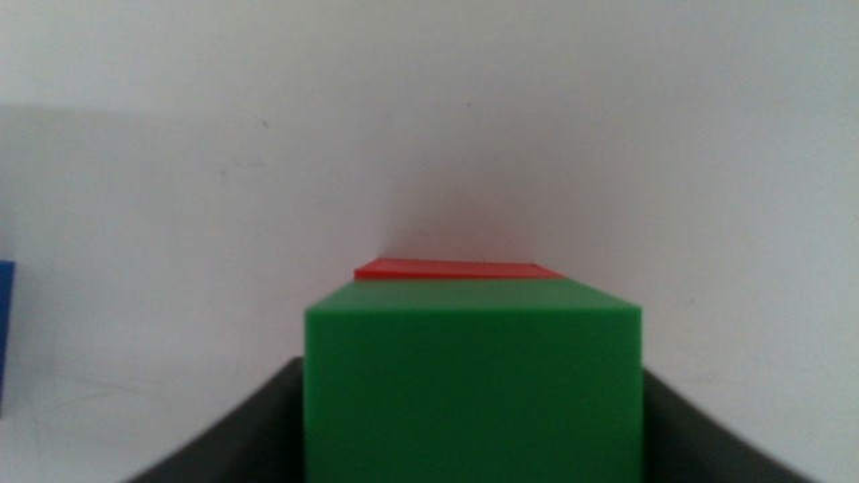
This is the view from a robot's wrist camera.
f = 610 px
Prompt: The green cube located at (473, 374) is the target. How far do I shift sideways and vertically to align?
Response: Depth aside, aligning with the green cube located at (473, 374) needs a move of 0mm right and 20mm up.

